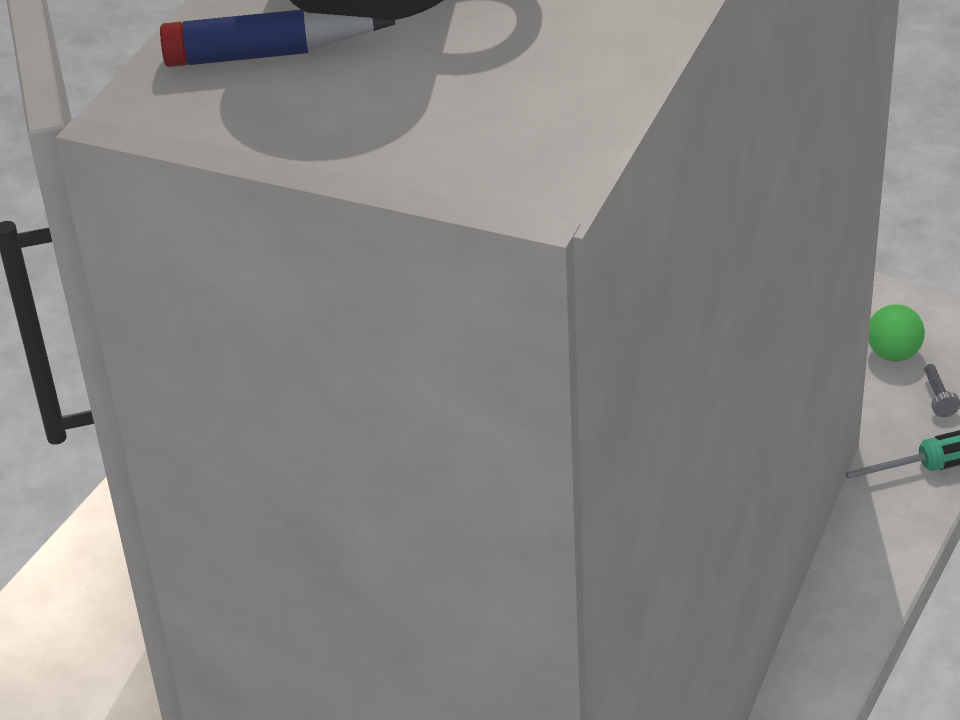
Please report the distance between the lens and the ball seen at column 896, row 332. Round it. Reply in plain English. The depth of the ball seen at column 896, row 332 is 1.5 meters.
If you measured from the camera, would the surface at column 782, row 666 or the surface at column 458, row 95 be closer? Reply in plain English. Between the surface at column 782, row 666 and the surface at column 458, row 95, the one closer to the camera is the surface at column 458, row 95.
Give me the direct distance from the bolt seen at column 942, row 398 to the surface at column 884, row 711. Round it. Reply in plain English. The distance from the bolt seen at column 942, row 398 to the surface at column 884, row 711 is 1.0 meters.
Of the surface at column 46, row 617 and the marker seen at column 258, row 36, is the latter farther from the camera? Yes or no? no
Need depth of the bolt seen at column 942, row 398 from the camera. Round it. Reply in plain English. The distance between the lens and the bolt seen at column 942, row 398 is 1.5 meters.
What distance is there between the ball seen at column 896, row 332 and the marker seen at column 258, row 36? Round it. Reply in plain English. As the crow flies, the ball seen at column 896, row 332 to the marker seen at column 258, row 36 is 0.8 meters.
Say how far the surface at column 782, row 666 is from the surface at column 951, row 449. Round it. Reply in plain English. The vector from the surface at column 782, row 666 to the surface at column 951, row 449 has a length of 0.2 meters.
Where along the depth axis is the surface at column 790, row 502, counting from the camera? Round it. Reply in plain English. The camera is separated from the surface at column 790, row 502 by 1.3 meters.
